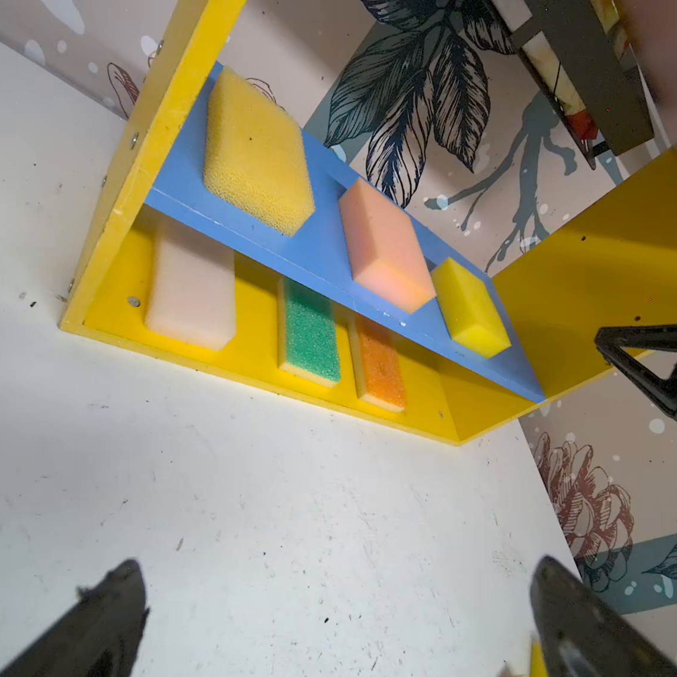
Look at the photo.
Input: Packing a shelf left to right in the order shown in the photo, does the green sponge @ (309, 342) go in before or after the yellow sponge @ (470, 315)?
Output: before
Input: After a horizontal flip of the picture, which one should I tell a viewer is the leftmost, the green sponge @ (309, 342) or the yellow sponge @ (470, 315)?
Output: the yellow sponge
